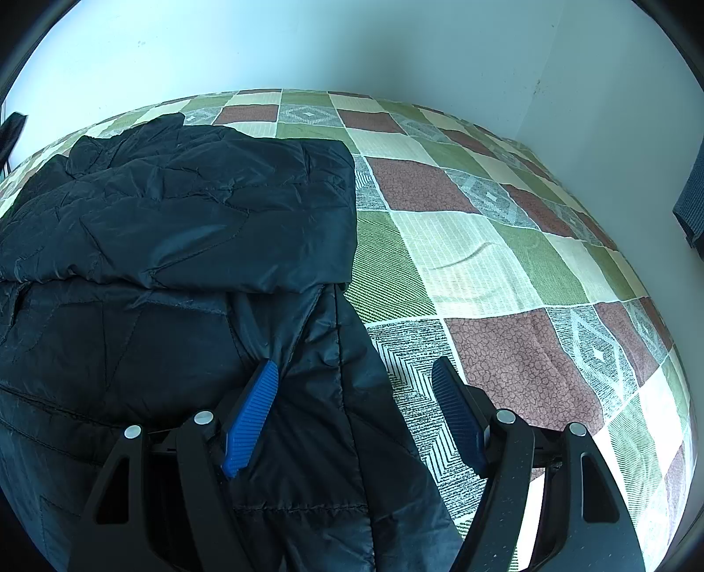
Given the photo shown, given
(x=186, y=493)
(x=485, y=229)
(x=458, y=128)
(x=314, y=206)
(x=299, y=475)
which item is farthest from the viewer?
(x=458, y=128)

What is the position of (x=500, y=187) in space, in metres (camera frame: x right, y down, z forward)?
(0.214, -0.157, 0.328)

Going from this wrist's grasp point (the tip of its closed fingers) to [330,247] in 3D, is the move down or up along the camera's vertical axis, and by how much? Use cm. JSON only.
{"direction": "up", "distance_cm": 6.1}

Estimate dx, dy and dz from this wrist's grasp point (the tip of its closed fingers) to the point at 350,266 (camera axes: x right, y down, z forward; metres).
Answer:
(-0.003, -0.051, 0.014)

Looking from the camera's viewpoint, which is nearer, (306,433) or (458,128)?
(306,433)

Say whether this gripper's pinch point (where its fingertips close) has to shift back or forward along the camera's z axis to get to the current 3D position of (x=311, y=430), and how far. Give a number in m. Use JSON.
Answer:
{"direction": "back", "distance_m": 0.033}

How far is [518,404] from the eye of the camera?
12.8 cm

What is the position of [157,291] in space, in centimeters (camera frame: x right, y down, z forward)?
(-9.9, -0.1, 10.8)

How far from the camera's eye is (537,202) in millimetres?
340

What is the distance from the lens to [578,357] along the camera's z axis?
15.9 cm

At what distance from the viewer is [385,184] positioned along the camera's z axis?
0.822ft

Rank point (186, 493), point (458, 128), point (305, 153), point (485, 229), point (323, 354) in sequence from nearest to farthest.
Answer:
point (186, 493), point (323, 354), point (305, 153), point (485, 229), point (458, 128)

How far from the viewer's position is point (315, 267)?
13.1 centimetres

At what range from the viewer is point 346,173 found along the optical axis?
18.6 centimetres

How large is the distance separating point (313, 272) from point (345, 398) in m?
0.06

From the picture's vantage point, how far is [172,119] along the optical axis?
0.749ft

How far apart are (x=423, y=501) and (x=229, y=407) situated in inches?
3.22

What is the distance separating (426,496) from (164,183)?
0.24 metres

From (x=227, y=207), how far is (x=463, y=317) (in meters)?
0.16

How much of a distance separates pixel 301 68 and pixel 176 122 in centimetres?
39.8

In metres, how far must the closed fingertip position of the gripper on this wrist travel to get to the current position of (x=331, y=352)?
0.02

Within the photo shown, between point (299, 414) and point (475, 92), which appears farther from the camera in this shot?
point (475, 92)

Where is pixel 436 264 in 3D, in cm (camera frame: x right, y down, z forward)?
(6.0, -2.2, 19.1)

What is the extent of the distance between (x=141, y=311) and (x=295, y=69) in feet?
2.11

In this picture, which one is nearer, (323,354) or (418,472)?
(418,472)

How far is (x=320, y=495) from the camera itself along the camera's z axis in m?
0.08

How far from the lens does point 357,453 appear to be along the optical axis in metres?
0.09
